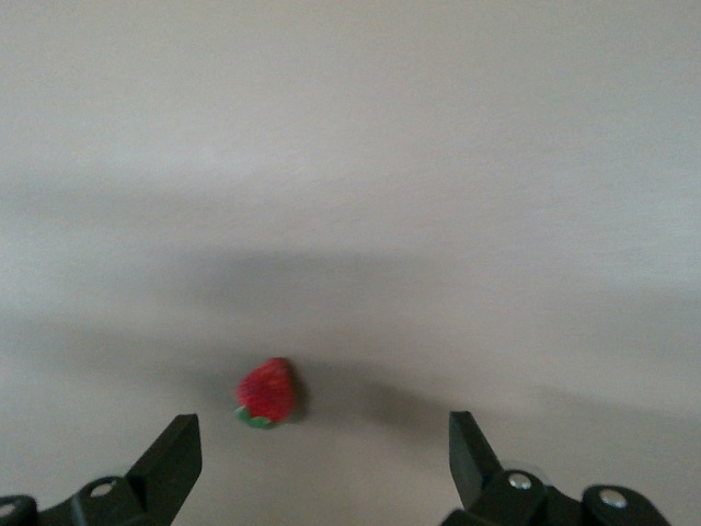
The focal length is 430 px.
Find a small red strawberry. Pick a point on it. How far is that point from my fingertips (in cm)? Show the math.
Where the fingertips would meet: pixel (325, 419), depth ≈ 16.4 cm
Small red strawberry: pixel (264, 393), depth ≈ 23.5 cm
Forward = object depth - fingertip depth = 23.5 - 16.4 = 7.1 cm
Right of the fingertips ≈ -3.8 cm
Down from the fingertips ≈ 1.2 cm
Distance = sqrt(forward^2 + right^2 + down^2) = sqrt(7.1^2 + (-3.8)^2 + 1.2^2) = 8.1 cm
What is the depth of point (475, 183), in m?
0.213
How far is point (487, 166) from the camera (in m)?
0.211
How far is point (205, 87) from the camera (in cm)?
25.4
